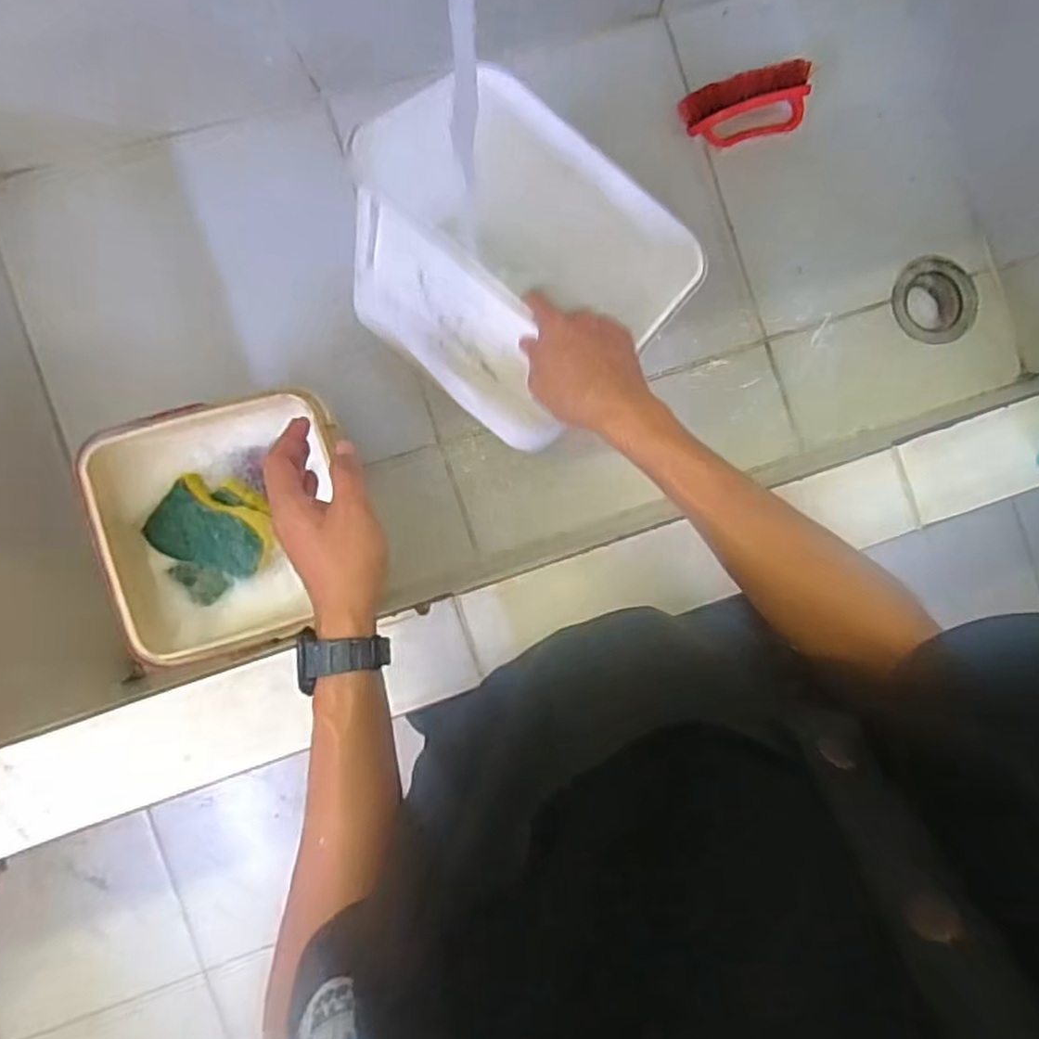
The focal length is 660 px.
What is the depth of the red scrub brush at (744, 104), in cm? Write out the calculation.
Edge pixels: (682, 123), (811, 89)
Physical size parallel to the image plane: about 15.2 cm
Size in pixels = sqrt((811 - 682)^2 + (123 - 89)^2) = 133 px
Distance from the camera = focal length * physical size / size in pixels = 660 * 15.2 / 133 = 75.4 cm
